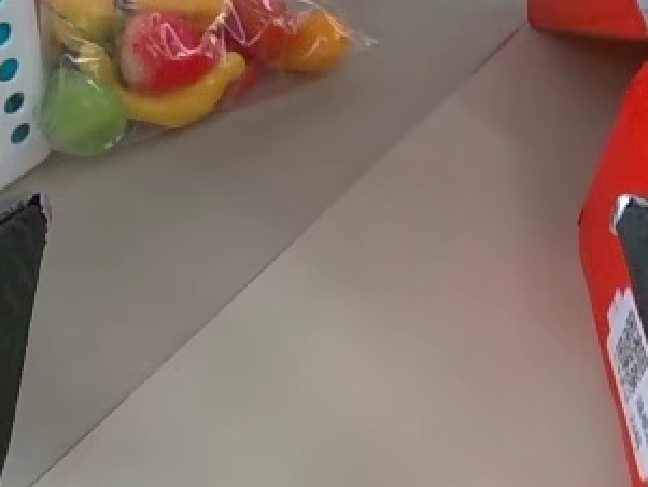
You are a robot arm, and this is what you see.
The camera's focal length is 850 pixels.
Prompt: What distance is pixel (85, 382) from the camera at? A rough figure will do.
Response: 25 cm

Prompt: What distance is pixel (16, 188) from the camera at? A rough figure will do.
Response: 30 cm

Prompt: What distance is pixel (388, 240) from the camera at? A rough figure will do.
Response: 29 cm

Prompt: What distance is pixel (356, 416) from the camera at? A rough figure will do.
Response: 25 cm

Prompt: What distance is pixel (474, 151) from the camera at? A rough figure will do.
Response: 32 cm

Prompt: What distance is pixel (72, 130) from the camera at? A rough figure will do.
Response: 28 cm

